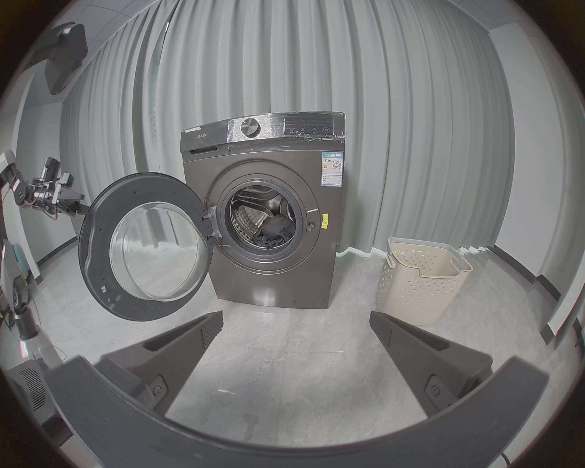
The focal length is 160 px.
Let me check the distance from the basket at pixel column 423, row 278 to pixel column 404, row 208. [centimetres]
76.8 cm
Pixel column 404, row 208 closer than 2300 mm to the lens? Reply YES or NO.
YES
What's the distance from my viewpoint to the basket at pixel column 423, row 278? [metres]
0.497 m
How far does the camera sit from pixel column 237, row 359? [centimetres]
51.6 cm
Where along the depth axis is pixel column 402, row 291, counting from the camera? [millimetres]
548 mm
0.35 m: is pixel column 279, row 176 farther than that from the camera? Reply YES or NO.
YES
